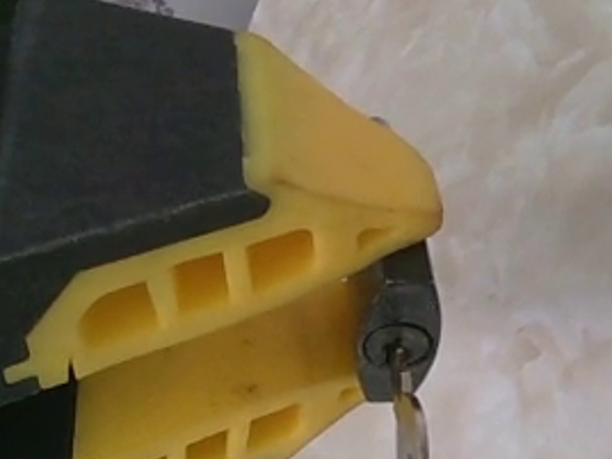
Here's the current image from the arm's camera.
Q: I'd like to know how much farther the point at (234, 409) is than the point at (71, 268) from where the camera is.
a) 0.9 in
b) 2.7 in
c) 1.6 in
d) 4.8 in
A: c
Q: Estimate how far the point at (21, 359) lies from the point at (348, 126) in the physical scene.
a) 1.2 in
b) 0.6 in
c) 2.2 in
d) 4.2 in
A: c
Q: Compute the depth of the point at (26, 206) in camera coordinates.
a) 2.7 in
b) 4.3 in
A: b
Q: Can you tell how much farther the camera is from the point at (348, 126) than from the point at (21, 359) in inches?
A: 0.8 in
